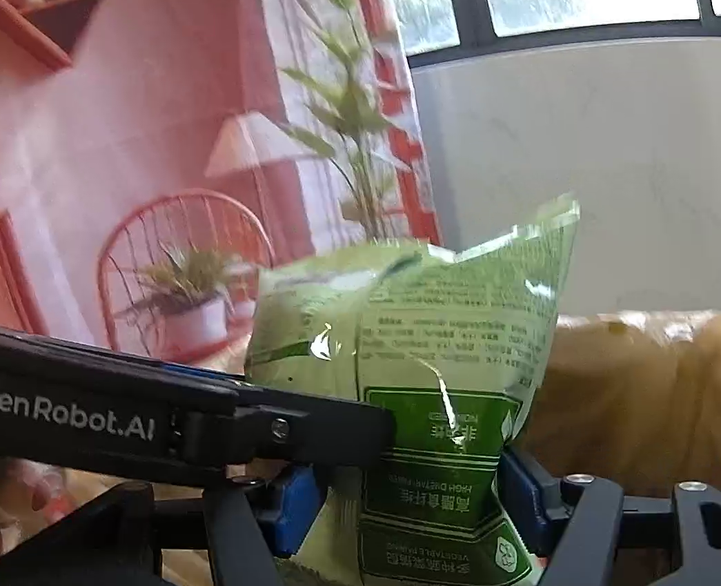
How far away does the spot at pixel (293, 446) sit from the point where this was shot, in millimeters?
100 mm

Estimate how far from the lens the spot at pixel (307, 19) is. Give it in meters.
1.17 m

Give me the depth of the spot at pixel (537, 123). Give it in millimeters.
1426 mm

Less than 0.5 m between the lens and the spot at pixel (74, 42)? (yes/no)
No

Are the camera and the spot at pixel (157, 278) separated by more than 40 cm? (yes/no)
Yes

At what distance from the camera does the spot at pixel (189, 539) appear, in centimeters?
8 cm

